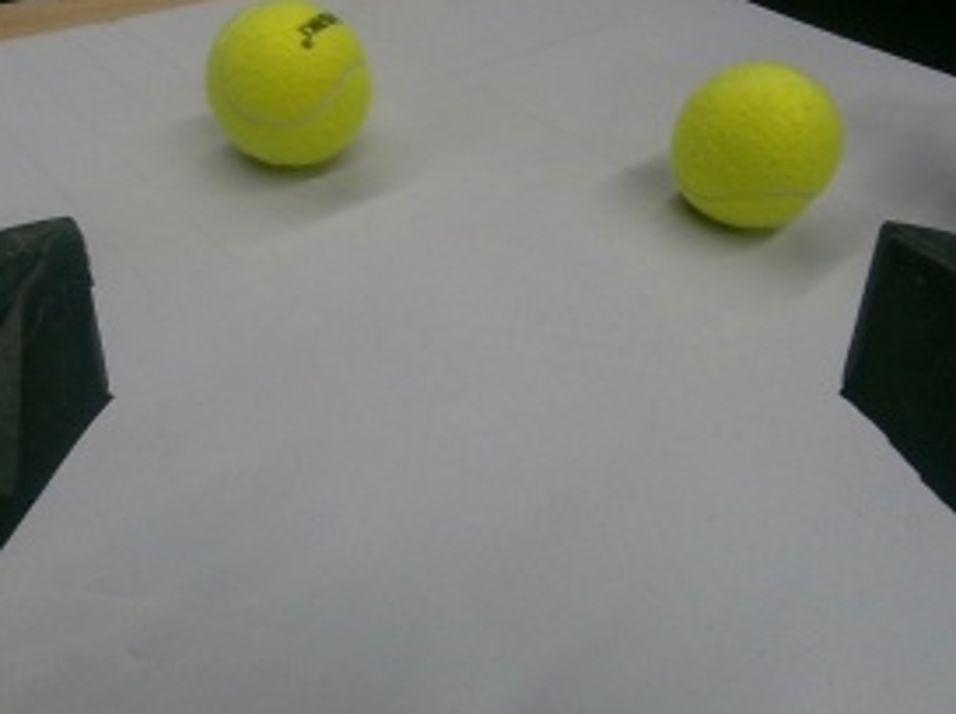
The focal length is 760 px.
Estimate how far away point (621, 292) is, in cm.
29.0
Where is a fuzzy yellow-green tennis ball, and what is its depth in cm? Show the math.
Position in the image: (288, 85)
Edge pixels: (288, 1), (288, 166)
Span in pixels = 166 - 1 = 165 px
Physical span ≈ 6.4 cm
Distance = focal length × physical span / span in pixels = 760 × 6.4 / 165 = 29.5 cm
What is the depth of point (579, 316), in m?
0.277
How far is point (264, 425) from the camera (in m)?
0.224
